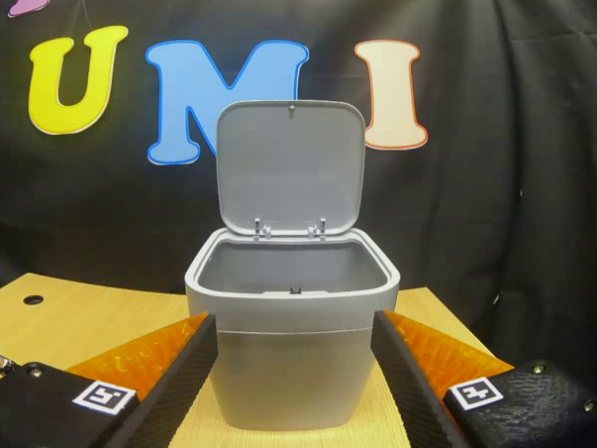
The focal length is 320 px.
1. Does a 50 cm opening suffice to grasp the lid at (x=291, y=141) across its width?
Yes.
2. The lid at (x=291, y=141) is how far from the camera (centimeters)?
Around 40.1 cm.
